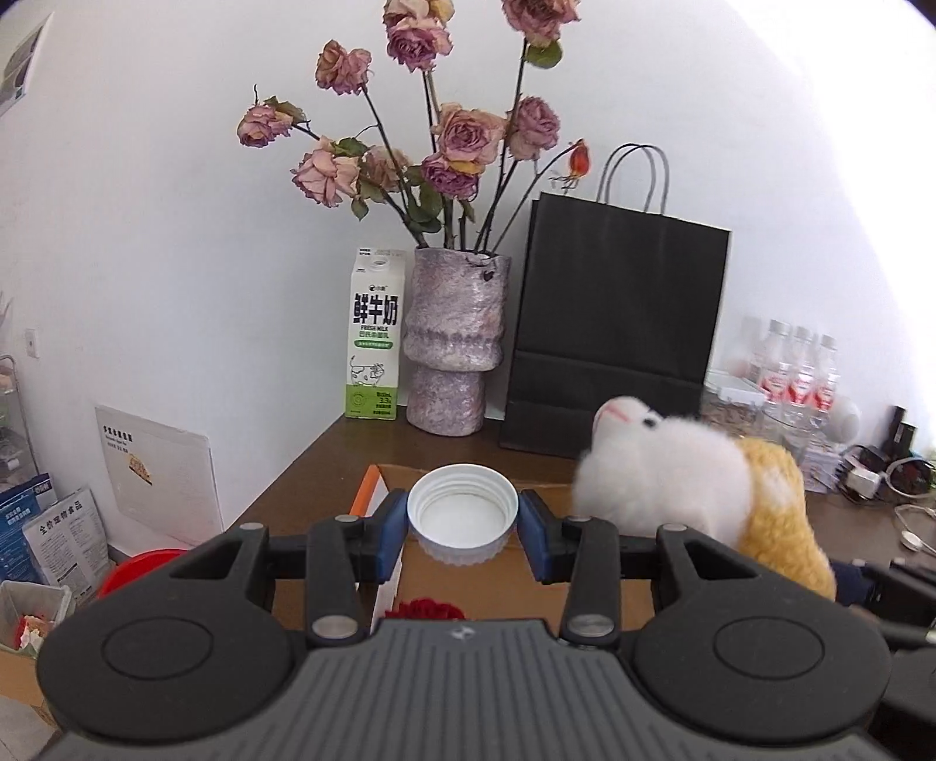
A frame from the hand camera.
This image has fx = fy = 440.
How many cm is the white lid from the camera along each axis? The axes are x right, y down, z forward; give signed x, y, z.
(0.0, 4.0, 14.0)

